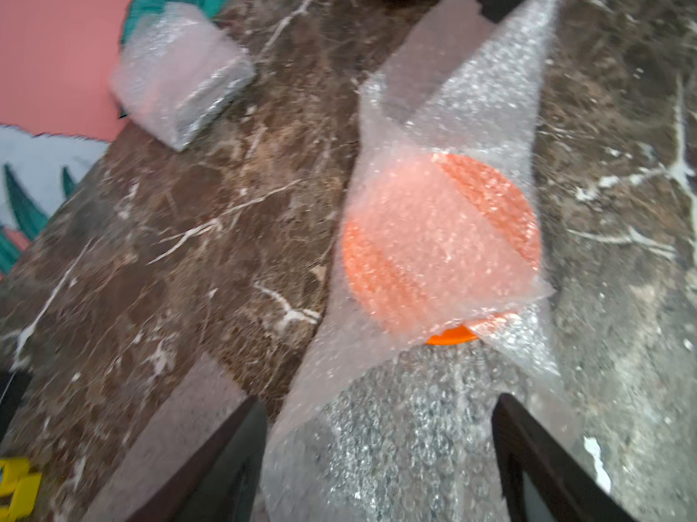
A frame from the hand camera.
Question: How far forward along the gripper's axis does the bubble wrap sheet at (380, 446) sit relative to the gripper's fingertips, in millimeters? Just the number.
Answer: 69

